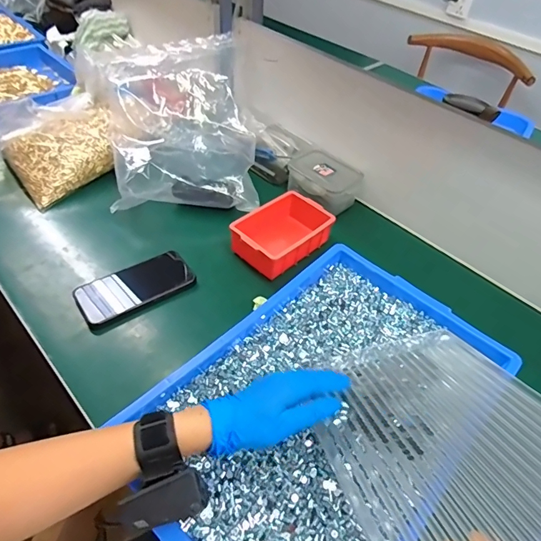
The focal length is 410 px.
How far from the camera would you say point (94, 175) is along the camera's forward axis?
0.742 metres

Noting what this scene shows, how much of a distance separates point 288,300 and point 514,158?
518 millimetres

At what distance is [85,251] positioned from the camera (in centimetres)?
63.7

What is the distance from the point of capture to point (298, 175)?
0.735 m

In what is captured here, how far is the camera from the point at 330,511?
40.0 cm

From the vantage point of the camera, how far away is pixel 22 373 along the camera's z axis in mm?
1367

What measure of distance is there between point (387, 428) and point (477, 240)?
57.3 cm

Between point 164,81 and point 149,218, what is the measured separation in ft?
0.823

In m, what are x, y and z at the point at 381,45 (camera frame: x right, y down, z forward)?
(0.491, -0.995, 1.818)

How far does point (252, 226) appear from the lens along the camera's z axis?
2.215 ft

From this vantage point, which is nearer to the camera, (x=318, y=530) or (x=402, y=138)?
(x=318, y=530)

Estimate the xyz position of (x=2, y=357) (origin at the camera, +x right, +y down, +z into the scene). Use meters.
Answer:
(-0.890, 0.287, 1.360)

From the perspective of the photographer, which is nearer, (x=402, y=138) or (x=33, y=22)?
(x=402, y=138)

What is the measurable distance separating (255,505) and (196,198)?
49.1cm

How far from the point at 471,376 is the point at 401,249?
328mm

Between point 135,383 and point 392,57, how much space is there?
1.841 metres

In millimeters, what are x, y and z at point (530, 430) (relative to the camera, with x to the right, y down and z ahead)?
(258, 158, 407)

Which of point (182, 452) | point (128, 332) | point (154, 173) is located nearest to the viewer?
point (182, 452)

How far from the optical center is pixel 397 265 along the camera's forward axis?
30.57 inches

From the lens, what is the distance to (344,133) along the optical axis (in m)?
0.859

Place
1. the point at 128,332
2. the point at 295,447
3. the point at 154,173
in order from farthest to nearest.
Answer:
1. the point at 154,173
2. the point at 128,332
3. the point at 295,447

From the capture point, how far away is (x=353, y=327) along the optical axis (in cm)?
57.0

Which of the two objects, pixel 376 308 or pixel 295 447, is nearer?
pixel 295 447
